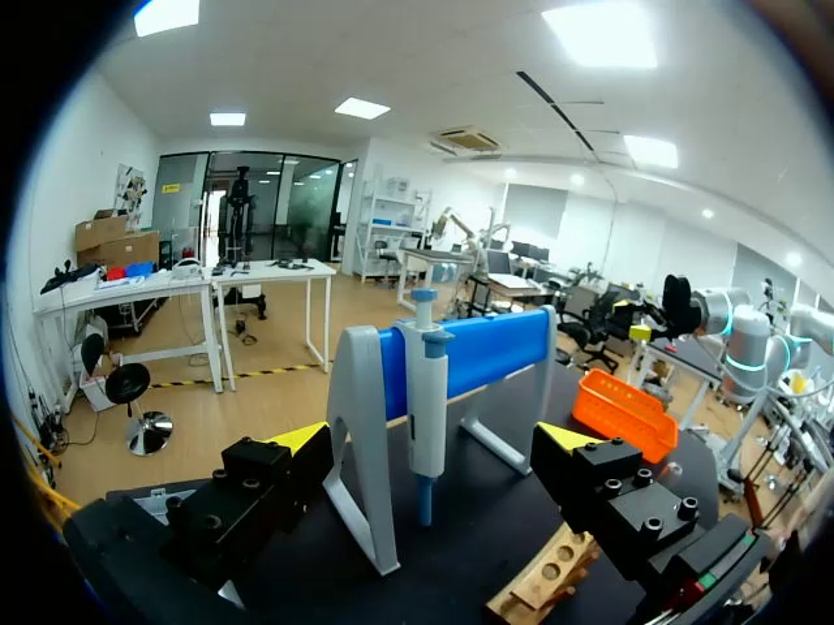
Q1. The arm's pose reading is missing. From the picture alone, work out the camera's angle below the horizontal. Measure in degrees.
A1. 19°

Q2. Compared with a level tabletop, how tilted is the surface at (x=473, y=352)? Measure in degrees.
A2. 73°

